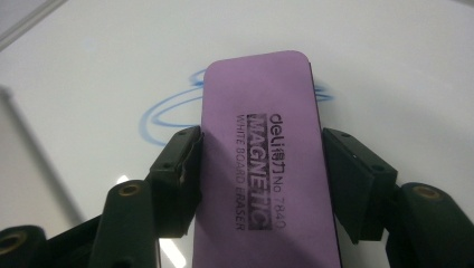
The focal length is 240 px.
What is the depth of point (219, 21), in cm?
17.1
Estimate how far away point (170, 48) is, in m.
0.170
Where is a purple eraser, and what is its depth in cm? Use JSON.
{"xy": [265, 227], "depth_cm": 7.9}
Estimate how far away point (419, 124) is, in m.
0.117
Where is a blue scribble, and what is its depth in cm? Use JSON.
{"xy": [152, 115], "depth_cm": 15.1}
